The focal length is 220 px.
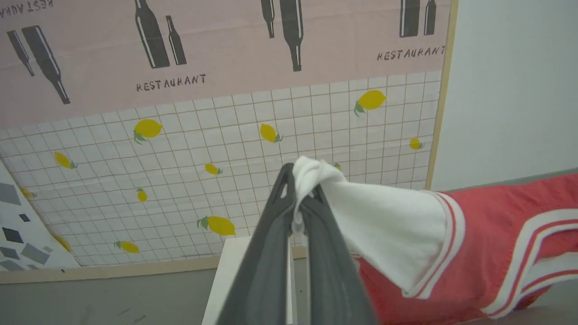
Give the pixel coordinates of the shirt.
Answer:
(492, 234)

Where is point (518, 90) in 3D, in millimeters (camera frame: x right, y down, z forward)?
(838, -229, 758)

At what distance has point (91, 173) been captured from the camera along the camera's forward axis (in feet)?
2.059

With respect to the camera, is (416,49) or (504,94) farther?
(504,94)

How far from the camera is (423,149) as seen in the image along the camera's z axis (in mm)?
640

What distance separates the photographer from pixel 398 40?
517mm

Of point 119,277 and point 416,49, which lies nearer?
point 416,49

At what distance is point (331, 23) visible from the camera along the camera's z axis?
1.630 feet

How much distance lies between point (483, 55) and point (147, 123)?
1060mm

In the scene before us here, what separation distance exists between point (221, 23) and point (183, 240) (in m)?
0.679

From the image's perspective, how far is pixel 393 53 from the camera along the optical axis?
52.8 cm

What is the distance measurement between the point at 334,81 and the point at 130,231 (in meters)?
0.805

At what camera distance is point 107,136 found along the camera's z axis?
583mm

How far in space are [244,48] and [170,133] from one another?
0.296 meters

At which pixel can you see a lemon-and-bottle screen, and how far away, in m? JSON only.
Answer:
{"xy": [226, 148], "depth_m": 0.612}

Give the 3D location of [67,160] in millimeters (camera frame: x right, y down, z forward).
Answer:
(-634, 20, 607)

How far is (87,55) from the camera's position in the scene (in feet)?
1.629

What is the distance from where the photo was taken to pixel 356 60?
1.746 feet

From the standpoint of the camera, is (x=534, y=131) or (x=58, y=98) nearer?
(x=58, y=98)
